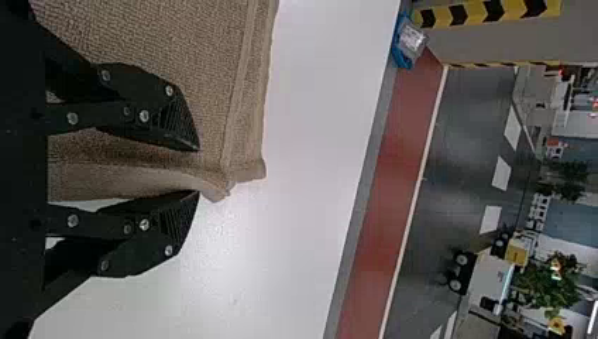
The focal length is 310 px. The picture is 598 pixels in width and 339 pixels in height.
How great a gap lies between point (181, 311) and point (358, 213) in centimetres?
191.1

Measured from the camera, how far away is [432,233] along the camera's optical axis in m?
3.480

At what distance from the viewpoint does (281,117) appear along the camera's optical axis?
27.2 centimetres

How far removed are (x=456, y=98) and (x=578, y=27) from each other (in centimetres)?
148.7

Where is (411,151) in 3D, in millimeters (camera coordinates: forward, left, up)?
(2540, -892, 136)

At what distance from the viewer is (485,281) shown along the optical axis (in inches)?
163.71

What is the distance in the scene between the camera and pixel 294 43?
0.267 m

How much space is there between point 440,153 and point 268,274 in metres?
3.212

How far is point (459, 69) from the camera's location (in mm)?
3062

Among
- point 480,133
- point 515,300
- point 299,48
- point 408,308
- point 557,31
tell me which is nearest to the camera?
point 299,48

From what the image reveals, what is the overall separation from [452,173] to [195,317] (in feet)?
12.540

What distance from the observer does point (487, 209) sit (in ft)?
19.280

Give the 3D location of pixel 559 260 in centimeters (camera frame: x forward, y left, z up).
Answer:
(795.8, -670.3, -242.0)

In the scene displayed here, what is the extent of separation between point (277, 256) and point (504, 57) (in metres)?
2.570

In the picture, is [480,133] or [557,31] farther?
[480,133]

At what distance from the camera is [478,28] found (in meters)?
1.910

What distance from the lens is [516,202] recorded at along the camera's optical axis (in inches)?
357.89

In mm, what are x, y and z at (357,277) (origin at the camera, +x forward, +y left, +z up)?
(2253, -397, -805)

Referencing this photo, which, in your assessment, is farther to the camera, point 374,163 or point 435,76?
point 435,76

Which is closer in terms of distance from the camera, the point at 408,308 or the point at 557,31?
the point at 557,31

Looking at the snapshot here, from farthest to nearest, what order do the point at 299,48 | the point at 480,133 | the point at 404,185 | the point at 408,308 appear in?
the point at 480,133
the point at 408,308
the point at 404,185
the point at 299,48

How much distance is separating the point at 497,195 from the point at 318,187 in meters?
7.437

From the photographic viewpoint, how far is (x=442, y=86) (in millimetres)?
2788
